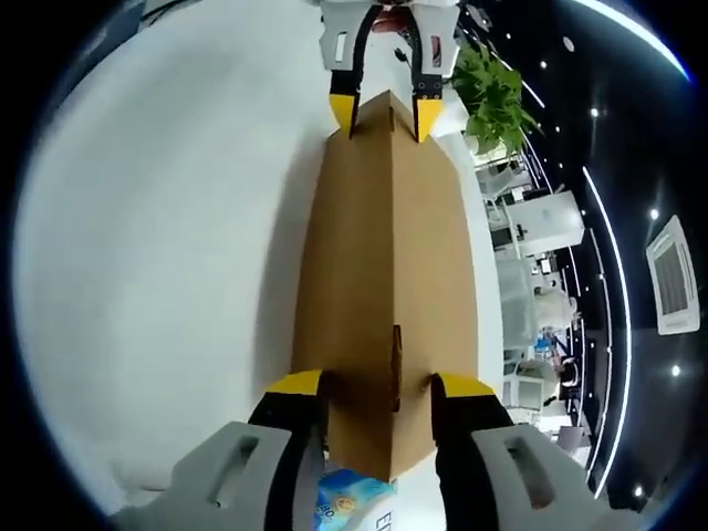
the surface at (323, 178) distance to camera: 7.9 inches
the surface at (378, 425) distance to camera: 3.7 inches
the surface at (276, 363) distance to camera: 6.2 inches
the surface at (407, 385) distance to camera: 4.1 inches
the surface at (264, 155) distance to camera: 6.6 inches
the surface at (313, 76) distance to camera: 8.6 inches
